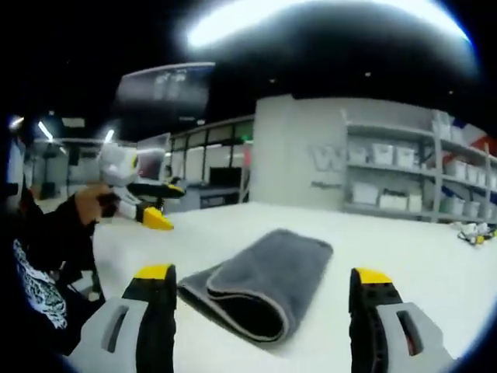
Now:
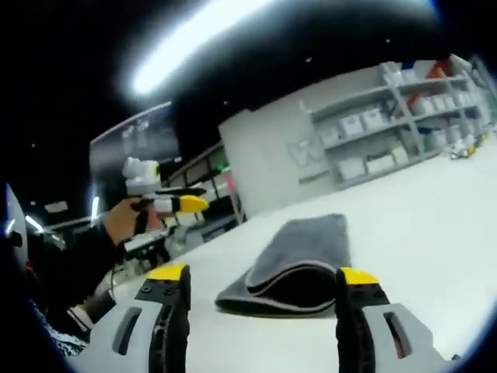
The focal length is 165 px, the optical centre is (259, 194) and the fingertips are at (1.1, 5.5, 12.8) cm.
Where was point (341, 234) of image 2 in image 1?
[317, 269]
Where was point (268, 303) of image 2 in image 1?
[220, 313]
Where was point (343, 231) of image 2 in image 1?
[322, 265]
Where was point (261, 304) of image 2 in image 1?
[213, 310]
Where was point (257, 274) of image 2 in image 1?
[219, 278]
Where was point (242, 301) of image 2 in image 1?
[198, 299]
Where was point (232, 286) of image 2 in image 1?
[197, 276]
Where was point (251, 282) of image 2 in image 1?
[211, 285]
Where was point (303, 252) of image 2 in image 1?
[270, 276]
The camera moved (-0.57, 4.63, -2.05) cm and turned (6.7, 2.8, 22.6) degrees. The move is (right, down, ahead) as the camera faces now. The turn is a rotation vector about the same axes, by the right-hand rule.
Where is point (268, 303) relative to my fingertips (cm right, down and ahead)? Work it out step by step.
Match in image 1: (220, 313)
Lens distortion: too large to triangulate
Depth by eye ≈ 17.0 cm
Right of the camera ≈ 1.1 cm
Down from the camera ≈ 13.4 cm
Offset = (right, down, depth) − fingertips = (1.1, 13.4, 17.0) − (1.1, 5.5, 12.8) = (0.0, 7.9, 4.2) cm
Between the fingers? no
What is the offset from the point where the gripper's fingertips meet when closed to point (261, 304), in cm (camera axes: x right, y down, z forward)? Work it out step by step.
Match in image 1: (213, 310)
Lens distortion: too large to triangulate
Depth by eye ≈ 17.7 cm
Right of the camera ≈ 0.3 cm
Down from the camera ≈ 14.1 cm
Offset = (right, down, depth) − fingertips = (0.3, 14.1, 17.7) − (1.1, 5.5, 12.8) = (-0.8, 8.6, 4.9) cm
Between the fingers? no
